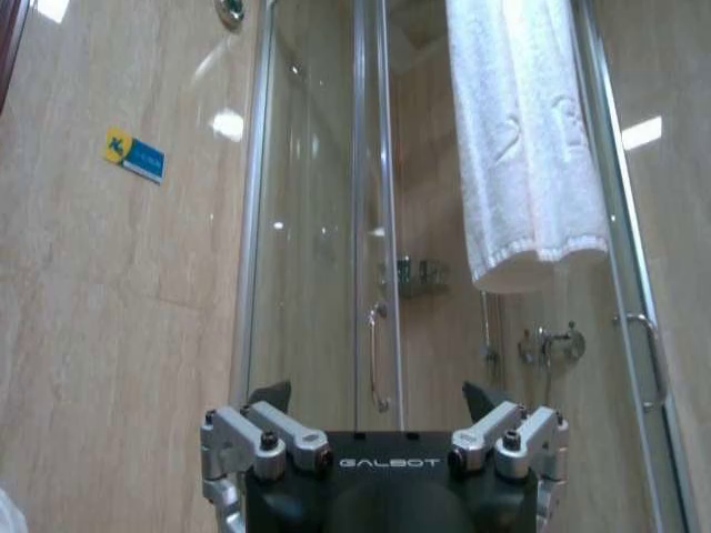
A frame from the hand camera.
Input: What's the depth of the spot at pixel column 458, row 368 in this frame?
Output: 141.3cm or so.
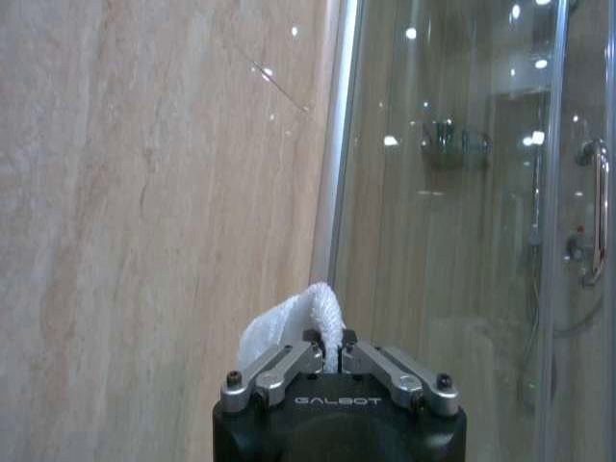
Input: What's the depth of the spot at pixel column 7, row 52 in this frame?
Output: 25.3cm or so.
